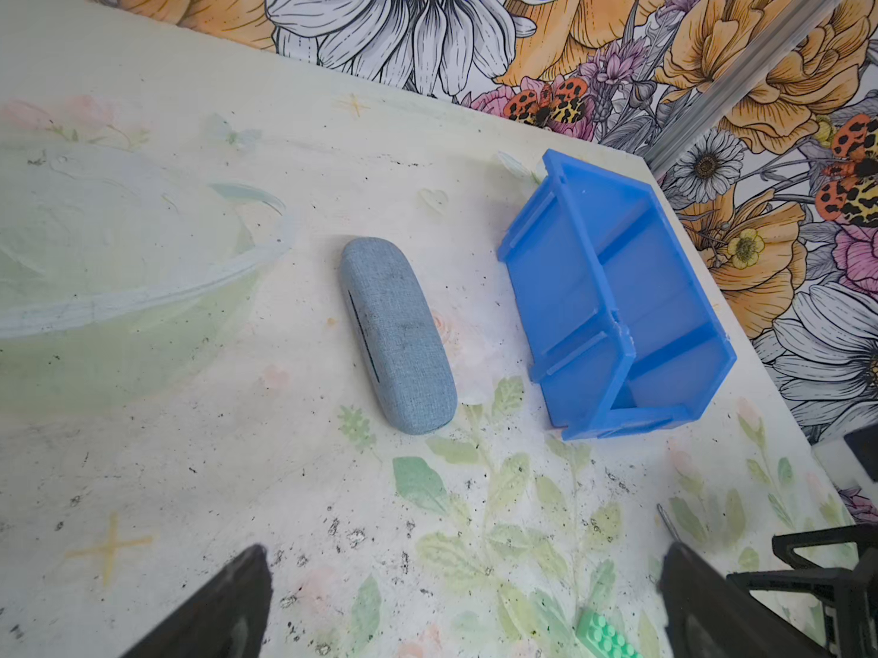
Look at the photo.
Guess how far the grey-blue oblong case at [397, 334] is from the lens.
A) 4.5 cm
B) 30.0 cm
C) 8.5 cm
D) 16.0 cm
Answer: B
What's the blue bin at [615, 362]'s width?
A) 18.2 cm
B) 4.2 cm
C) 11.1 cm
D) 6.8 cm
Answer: A
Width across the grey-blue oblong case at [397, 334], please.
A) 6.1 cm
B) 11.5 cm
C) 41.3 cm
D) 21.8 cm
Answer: A
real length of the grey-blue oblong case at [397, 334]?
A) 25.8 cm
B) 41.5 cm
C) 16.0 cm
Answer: C
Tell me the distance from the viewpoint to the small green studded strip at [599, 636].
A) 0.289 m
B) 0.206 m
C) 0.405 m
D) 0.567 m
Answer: A
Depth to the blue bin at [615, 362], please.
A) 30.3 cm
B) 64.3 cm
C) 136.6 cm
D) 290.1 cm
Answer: A
